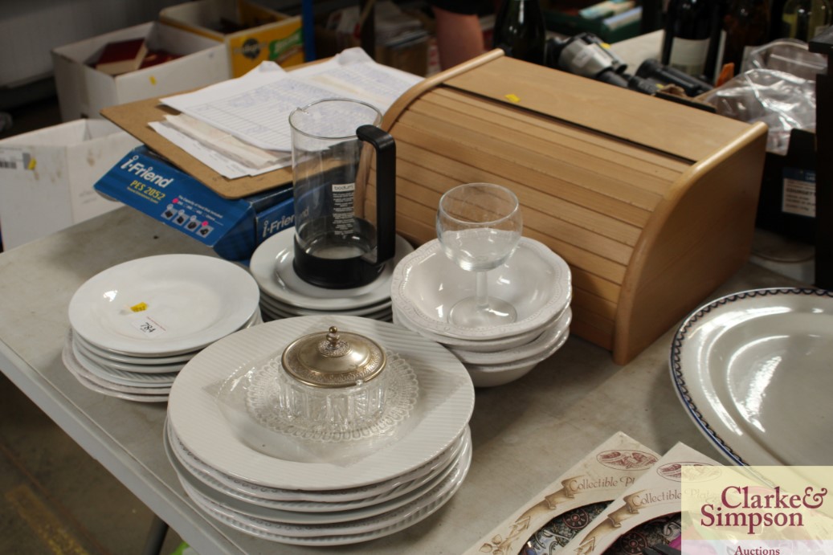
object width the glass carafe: 0.10 metres
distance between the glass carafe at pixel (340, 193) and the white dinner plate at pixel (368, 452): 0.32 metres
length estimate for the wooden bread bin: 0.37 metres
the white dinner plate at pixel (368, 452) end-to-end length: 0.25 metres
